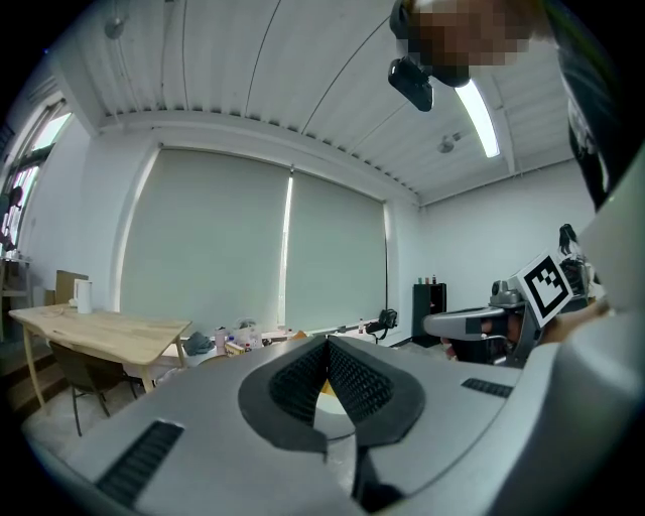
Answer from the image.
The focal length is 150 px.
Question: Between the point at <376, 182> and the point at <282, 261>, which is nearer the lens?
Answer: The point at <282, 261> is closest.

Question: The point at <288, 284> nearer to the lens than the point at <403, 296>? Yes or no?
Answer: Yes

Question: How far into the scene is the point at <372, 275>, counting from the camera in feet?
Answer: 7.5 feet from the camera.

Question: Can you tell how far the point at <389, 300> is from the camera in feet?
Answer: It's about 7.8 feet away.

